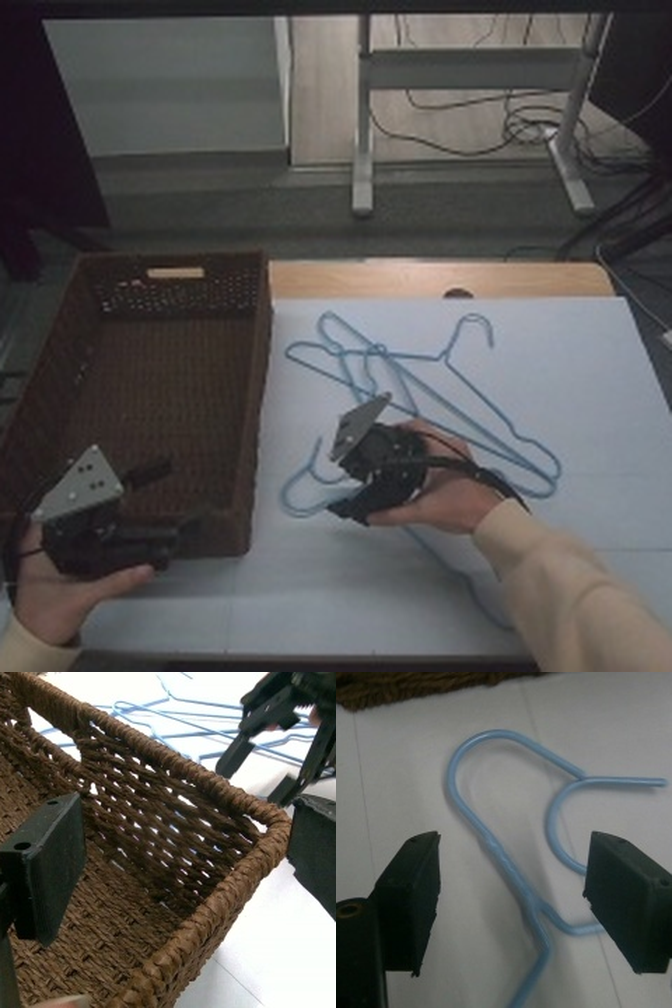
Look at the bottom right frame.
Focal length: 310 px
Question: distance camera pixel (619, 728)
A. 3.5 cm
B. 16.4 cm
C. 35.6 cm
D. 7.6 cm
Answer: B. 16.4 cm

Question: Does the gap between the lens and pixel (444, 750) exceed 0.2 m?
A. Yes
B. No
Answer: B. No

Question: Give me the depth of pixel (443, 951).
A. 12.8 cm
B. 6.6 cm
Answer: A. 12.8 cm

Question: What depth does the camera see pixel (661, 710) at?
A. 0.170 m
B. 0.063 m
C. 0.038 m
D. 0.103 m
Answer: A. 0.170 m

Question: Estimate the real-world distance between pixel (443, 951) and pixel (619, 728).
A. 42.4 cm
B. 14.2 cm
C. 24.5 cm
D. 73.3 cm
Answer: B. 14.2 cm

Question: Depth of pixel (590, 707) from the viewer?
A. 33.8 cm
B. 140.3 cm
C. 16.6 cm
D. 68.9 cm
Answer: C. 16.6 cm

